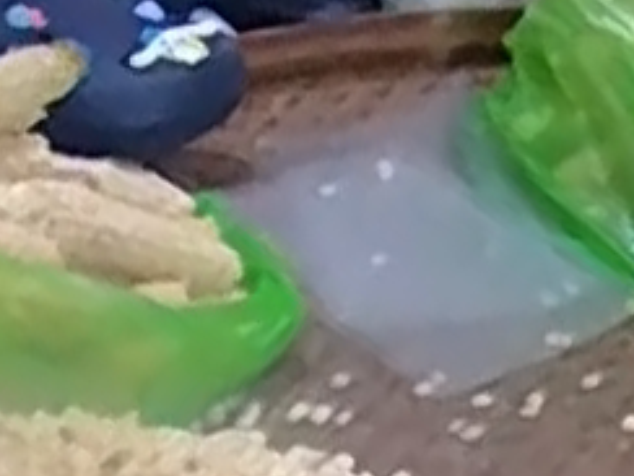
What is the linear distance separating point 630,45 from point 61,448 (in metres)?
0.440

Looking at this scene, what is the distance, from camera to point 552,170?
1.032 meters

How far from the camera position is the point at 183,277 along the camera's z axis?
34.43 inches

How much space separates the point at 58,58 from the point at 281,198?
226mm

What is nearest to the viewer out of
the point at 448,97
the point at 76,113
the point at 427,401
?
the point at 427,401

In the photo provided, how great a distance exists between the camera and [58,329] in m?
0.779

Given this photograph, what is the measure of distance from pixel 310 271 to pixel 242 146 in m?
0.168

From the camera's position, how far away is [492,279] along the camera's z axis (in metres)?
0.982

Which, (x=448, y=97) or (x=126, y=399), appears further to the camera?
(x=448, y=97)

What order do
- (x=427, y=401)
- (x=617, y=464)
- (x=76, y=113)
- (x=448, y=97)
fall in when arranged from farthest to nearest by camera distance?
(x=448, y=97), (x=76, y=113), (x=427, y=401), (x=617, y=464)

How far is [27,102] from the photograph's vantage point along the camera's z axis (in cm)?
85.6

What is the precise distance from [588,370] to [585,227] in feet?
0.500

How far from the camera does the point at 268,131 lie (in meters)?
1.129

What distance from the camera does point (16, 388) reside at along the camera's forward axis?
0.795 m

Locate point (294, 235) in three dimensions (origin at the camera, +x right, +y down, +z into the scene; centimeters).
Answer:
(-1.3, -0.2, 99.9)

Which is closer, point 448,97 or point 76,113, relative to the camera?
point 76,113

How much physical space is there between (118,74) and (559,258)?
0.945 ft

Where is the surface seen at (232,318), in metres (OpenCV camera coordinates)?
(-0.041, 0.039, 0.810)

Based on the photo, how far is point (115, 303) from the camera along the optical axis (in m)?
0.774

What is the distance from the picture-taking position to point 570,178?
1.026m

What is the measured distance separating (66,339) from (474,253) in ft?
1.014

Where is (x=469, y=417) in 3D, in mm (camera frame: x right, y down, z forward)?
(77, 91, 837)

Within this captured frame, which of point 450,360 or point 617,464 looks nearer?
point 617,464
